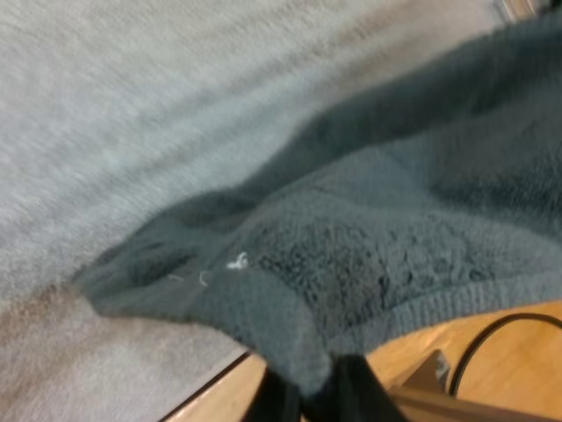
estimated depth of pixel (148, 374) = 0.354 m
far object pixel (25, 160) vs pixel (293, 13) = pixel (293, 13)
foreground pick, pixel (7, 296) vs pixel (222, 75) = pixel (7, 296)
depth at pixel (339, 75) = 0.451 m
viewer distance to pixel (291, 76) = 0.429 m
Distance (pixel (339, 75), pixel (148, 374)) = 0.278 m
